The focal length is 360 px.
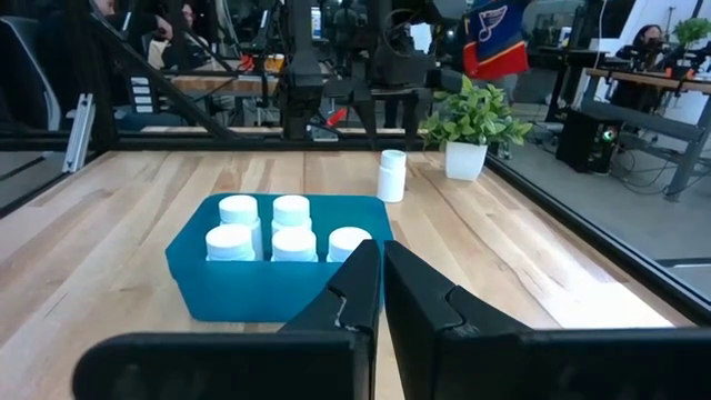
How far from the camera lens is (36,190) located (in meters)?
0.521

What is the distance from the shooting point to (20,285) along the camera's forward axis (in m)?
0.337

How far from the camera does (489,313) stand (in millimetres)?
64

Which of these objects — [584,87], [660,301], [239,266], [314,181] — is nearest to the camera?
[239,266]

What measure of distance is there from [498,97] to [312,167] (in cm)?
33.4

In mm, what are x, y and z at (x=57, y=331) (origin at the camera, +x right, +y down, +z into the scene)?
(-239, 107, 290)

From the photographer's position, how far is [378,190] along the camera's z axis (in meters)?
0.547

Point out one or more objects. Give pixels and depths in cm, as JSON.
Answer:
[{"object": "white pot", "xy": [466, 161], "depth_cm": 60.7}]

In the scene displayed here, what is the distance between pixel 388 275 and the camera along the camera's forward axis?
0.092 m

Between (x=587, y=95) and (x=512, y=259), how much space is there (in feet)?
11.706

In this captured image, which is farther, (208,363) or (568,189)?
(568,189)

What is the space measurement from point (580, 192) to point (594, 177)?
0.448m

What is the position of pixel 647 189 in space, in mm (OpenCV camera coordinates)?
(2183, -73, 2652)

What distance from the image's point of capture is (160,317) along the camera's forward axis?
30.9 centimetres

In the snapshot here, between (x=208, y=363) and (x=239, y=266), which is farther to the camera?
(x=239, y=266)

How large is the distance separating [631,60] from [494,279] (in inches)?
133.61

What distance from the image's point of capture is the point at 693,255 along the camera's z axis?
6.076ft

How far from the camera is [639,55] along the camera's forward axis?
9.064ft
